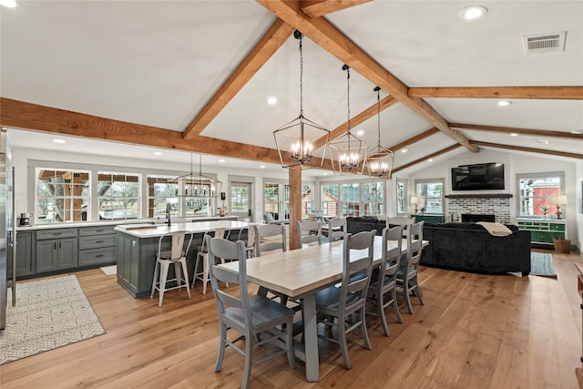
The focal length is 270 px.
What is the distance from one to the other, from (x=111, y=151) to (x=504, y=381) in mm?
6663

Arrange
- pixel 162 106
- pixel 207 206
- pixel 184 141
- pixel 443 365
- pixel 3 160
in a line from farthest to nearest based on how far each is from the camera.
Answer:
pixel 207 206 > pixel 184 141 > pixel 162 106 > pixel 3 160 > pixel 443 365

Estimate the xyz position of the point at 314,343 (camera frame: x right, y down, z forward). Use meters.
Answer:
(0.18, 1.14, 2.07)

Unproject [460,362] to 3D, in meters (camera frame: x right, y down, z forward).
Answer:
(1.41, 1.40, 2.27)

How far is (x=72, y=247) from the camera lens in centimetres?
509

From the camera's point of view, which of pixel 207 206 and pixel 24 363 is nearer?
pixel 24 363

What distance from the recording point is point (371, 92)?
450cm

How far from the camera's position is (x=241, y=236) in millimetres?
4965

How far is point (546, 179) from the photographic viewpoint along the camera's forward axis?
7.63 metres

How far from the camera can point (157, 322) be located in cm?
300

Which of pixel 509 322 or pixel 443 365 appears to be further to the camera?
pixel 509 322

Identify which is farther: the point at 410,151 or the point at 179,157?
the point at 410,151

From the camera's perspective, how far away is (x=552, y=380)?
2.04m

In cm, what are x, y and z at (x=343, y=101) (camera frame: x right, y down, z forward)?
(89, -157, 461)

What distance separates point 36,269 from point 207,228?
3.15 m

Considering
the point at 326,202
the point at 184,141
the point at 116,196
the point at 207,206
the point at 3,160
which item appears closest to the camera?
the point at 3,160

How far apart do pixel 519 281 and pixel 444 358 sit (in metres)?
3.20

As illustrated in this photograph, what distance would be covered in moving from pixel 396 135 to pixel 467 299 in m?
4.13

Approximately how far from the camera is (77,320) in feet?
10.0

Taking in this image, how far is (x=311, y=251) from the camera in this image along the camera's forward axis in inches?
117

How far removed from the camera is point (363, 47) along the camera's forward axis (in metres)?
3.01

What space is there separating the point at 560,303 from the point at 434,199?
22.4 ft

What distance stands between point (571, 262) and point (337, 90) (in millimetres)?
6073
